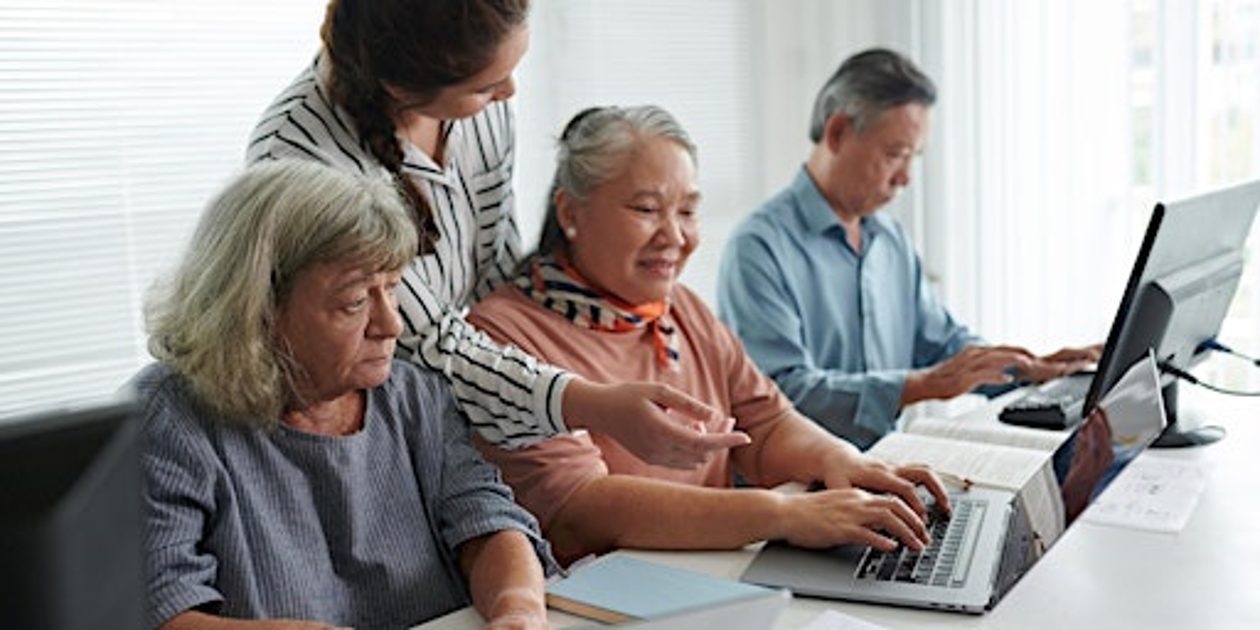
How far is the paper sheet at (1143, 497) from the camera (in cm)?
208.2
